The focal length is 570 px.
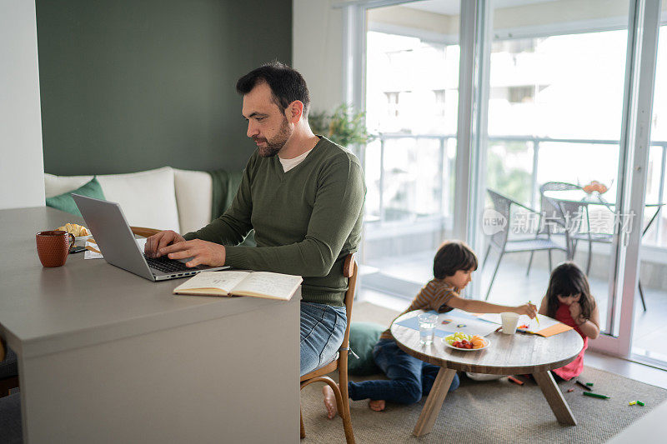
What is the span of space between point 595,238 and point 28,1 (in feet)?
10.1

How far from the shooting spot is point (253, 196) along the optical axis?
6.81 ft

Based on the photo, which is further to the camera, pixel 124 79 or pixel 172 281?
pixel 124 79

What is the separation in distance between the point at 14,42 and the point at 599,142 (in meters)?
2.94

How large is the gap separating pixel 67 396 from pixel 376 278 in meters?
3.51

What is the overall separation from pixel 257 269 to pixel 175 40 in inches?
114

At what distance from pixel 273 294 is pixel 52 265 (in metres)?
0.65

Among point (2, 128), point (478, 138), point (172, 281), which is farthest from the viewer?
point (478, 138)

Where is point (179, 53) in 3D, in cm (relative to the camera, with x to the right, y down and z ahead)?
(-106, -116, 396)

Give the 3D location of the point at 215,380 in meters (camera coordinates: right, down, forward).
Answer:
(-0.25, 0.34, 1.23)

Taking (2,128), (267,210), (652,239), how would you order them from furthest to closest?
1. (652,239)
2. (2,128)
3. (267,210)

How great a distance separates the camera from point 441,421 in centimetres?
236

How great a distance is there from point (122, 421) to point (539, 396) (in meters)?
2.05

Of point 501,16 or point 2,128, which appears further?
point 501,16

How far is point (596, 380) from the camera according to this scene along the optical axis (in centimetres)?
278

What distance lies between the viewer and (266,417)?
52.4 inches

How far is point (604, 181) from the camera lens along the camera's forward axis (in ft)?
10.2

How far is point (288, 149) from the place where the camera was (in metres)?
1.99

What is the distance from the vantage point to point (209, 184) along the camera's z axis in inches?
155

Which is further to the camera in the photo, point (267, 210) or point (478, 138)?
point (478, 138)

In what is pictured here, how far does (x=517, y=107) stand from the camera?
11.3 ft

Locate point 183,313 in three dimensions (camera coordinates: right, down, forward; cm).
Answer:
(-30, 18, 115)

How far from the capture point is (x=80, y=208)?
1575 mm
